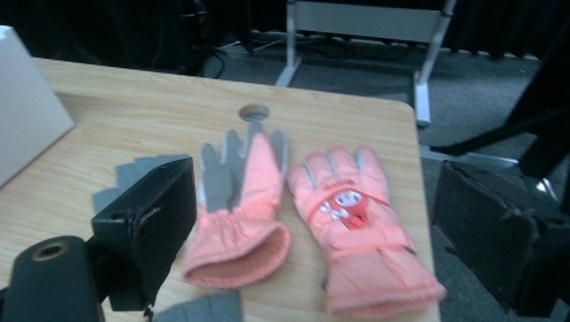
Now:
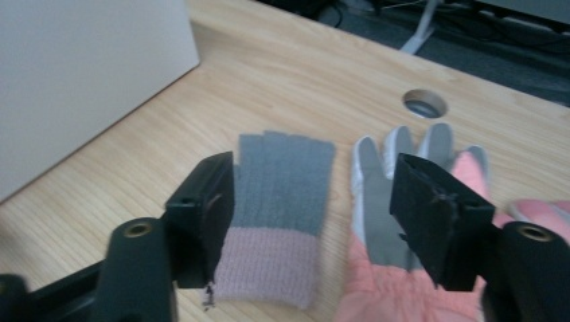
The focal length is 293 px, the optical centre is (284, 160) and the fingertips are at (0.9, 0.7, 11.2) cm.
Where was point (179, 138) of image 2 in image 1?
[64, 183]
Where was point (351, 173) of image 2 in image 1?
[199, 169]
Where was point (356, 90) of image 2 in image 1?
[205, 115]
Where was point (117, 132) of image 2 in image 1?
[5, 193]
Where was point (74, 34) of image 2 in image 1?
out of view
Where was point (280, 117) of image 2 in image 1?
[147, 147]
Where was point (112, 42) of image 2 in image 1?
out of view
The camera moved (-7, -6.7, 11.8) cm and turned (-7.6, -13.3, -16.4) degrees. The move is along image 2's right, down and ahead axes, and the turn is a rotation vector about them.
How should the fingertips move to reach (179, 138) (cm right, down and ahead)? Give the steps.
Match in image 1: (64, 183)
Lens distortion: small
With the camera's turn undone = (64, 183) rotated by (7.6, 13.3, 16.4) degrees = (161, 97)
Parallax in y = 97 − 138 = -41 px
Pixels from centre = 97 − 160 = -63 px
Depth = (focal length × move down − pixels from centre × move ahead) / parallax = (293 × (-6.7) − (-63) × 11.8) / (-41) = (-1963.1 − (-743.4)) / (-41) = -1219.7 / (-41) = 29.7 cm
Right of the camera = (x − centre x) × depth / focal length = (179 − 284) × 29.7 / 293 = -10.6 cm
Down from the camera = (y − centre y) × depth / focal length = (138 − 160) × 29.7 / 293 = -2.2 cm
From the fingertips = (right, down, depth) − fingertips = (-10.6, -2.2, 29.7) − (0.9, 0.7, 11.2) = (-11.5, -2.9, 18.5) cm
Between the fingers? no
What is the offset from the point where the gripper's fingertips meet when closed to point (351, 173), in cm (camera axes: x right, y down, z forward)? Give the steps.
Match in image 1: (199, 169)
Lens distortion: small
With the camera's turn undone = (199, 169) rotated by (7.6, 13.3, 16.4) degrees = (274, 117)
Parallax in x = 274 − 351 = -77 px
Pixels from centre = 274 − 284 = -10 px
Depth = (focal length × move right − pixels from centre × move ahead) / parallax = (293 × (-7) − (-10) × 11.8) / (-77) = (-2051 − (-118)) / (-77) = -1933 / (-77) = 25.1 cm
Right of the camera = (x − centre x) × depth / focal length = (351 − 284) × 25.1 / 293 = 5.7 cm
Down from the camera = (y − centre y) × depth / focal length = (173 − 160) × 25.1 / 293 = 1.1 cm
From the fingertips = (right, down, depth) − fingertips = (5.7, 1.1, 25.1) − (0.9, 0.7, 11.2) = (4.8, 0.4, 13.9) cm
Between the fingers? no
